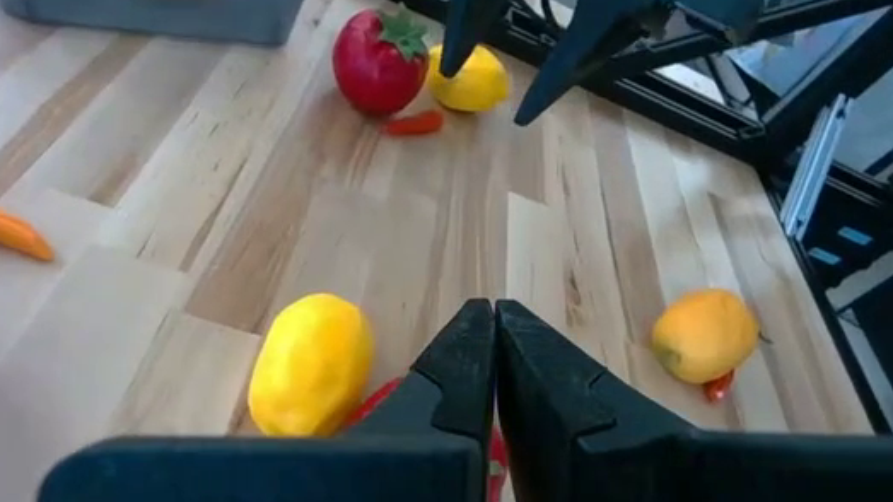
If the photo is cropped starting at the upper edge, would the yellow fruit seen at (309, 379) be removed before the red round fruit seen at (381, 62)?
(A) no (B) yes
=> (A)
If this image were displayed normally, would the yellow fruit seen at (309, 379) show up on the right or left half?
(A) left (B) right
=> (A)
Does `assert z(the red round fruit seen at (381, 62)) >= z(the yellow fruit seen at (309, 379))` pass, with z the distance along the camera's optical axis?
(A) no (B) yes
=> (B)
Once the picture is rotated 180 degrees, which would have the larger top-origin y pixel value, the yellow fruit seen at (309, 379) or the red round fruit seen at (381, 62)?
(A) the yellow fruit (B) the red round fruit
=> (B)
